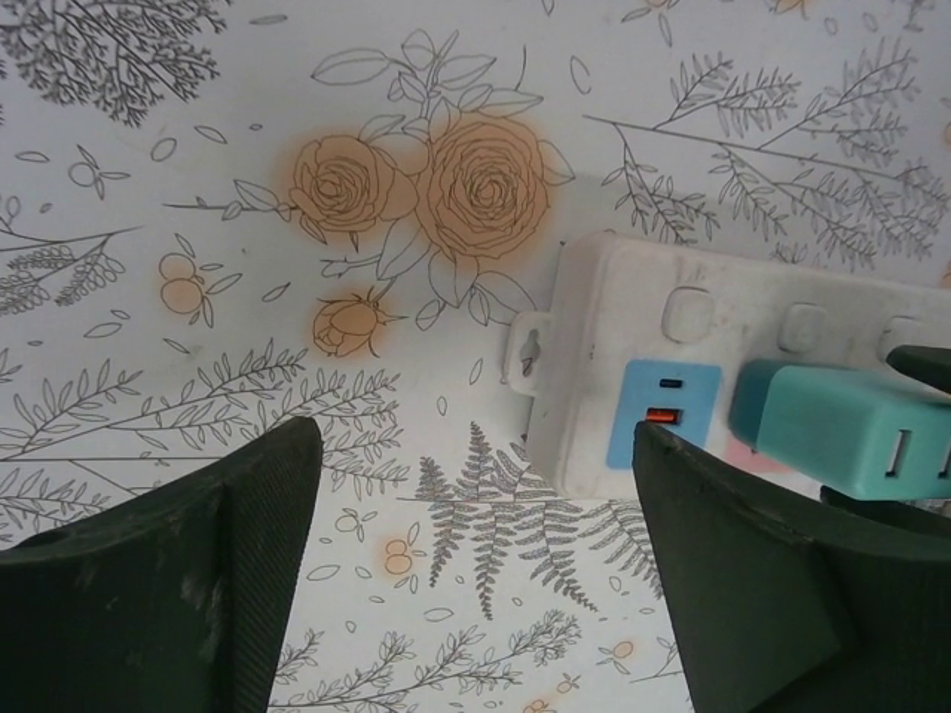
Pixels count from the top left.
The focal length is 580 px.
<question>After applying np.flipud to the image, which would appear lower, the teal plug seen at <864, 431> or the white power strip seen at <661, 308>?</question>
<answer>the white power strip</answer>
<question>Shifting the white power strip seen at <661, 308> which way, left or right in the camera view, would widen the horizontal gap between it and the teal plug seen at <864, 431>?</question>
<answer>left</answer>
<question>Using the usual image convention with the origin at the top-left corner, which has a greater row index: the white power strip seen at <661, 308> or the teal plug seen at <864, 431>?</question>
<answer>the teal plug</answer>
<question>Pushing the teal plug seen at <864, 431> over toward the white power strip seen at <661, 308>: right or left, camera view?</question>
<answer>left</answer>
